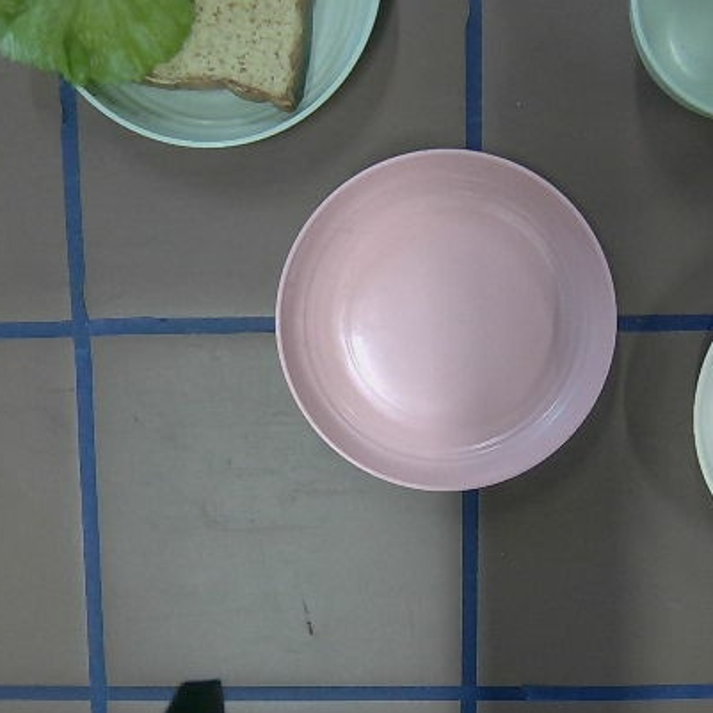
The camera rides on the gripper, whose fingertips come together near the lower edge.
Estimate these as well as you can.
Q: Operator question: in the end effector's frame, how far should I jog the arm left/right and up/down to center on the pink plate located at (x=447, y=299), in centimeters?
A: 1.2 cm right; 8.2 cm up
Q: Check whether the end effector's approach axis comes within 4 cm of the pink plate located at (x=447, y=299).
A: no
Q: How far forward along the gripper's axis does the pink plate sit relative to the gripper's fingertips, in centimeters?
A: ~35.9 cm
